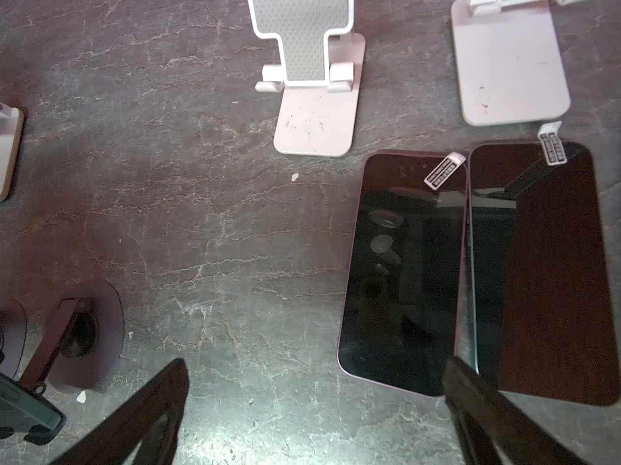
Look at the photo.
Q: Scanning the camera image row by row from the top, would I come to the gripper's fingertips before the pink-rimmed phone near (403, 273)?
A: no
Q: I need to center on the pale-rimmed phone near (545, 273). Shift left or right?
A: right
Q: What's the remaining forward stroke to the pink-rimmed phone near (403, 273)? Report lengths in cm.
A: 8.2 centimeters
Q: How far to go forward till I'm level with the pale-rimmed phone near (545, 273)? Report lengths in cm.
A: 6.8 centimeters
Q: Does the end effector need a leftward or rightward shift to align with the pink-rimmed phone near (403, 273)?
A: right
